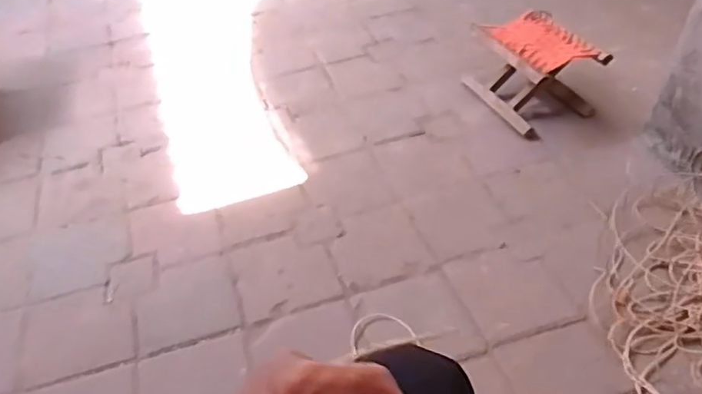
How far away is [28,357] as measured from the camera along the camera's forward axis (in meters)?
1.053

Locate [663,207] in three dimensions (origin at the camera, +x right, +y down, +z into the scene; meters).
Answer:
(0.687, 0.023, 1.274)

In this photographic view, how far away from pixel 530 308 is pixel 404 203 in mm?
370

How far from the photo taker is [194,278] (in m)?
1.188

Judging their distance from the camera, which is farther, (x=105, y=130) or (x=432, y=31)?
(x=432, y=31)

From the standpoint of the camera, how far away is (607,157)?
1.418 m

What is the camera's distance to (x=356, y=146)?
57.82 inches

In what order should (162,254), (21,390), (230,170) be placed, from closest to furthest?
(21,390)
(162,254)
(230,170)

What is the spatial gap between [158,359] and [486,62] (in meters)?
1.160

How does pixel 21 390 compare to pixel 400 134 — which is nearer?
pixel 21 390

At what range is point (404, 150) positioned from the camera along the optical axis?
1464 millimetres

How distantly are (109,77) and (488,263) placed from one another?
1295 millimetres

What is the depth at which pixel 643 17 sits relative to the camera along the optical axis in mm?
1906

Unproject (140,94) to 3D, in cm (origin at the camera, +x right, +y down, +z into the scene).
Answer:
(-63.2, -30.7, 168.0)

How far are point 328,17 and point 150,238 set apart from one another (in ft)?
3.587

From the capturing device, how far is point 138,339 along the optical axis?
1.064 meters

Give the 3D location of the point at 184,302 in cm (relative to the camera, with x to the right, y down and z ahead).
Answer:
(-33.6, 21.3, 113.4)

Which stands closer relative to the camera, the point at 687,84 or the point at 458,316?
the point at 458,316

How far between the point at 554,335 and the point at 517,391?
13.9 centimetres

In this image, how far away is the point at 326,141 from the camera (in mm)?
1478

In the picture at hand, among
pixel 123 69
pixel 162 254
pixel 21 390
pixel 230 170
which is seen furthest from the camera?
pixel 123 69

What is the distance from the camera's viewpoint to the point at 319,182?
1.375 meters

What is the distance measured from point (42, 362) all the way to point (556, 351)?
95.1cm
